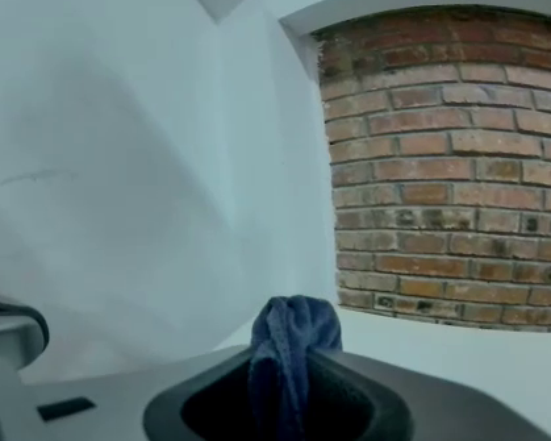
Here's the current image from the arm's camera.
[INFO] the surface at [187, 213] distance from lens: 38.1cm
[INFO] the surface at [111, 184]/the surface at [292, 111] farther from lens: the surface at [292, 111]
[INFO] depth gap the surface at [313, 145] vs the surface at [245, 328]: 17.1cm
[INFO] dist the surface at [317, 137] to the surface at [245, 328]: 49.1cm
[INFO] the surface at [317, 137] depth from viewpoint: 51.7cm
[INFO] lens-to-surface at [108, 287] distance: 24.6cm
